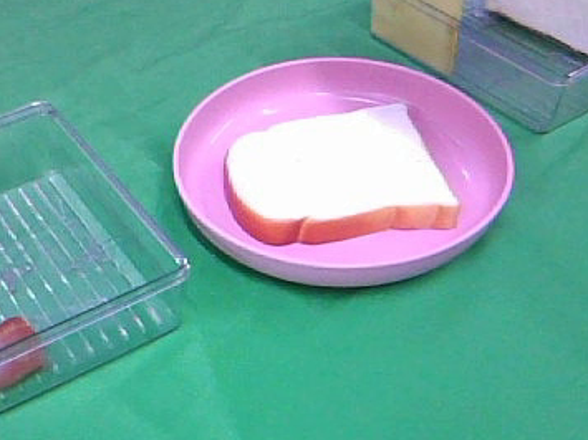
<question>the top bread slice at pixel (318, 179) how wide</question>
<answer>Something like 131 mm.</answer>
